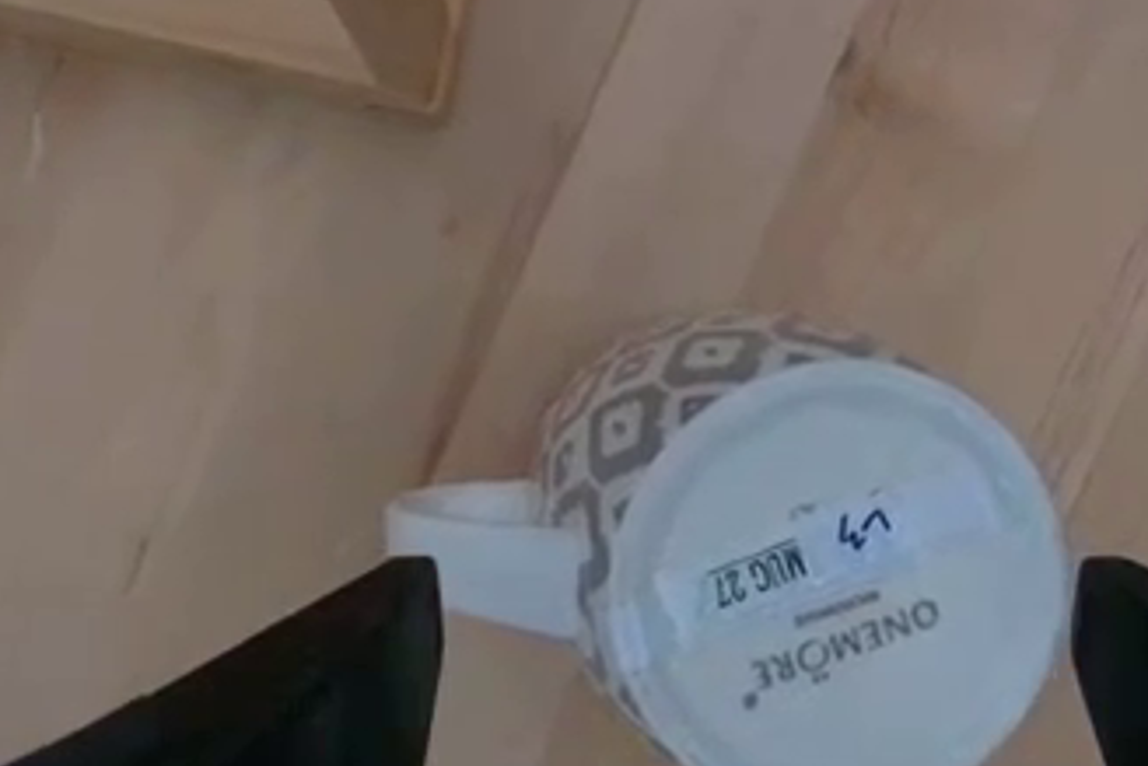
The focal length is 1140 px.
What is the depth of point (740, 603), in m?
0.155
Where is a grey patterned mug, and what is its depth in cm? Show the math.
Position in the image: (820, 582)
Endpoints: (633, 718), (885, 356)
Size in pixels = sqrt((885 - 633)^2 + (718 - 356)^2) = 441 px
Actual size ≈ 5.9 cm
Distance from the camera = focal length * actual size / size in pixels = 1140 * 5.9 / 441 = 15.3 cm
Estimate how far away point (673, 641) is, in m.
0.153
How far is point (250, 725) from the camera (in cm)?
7.0
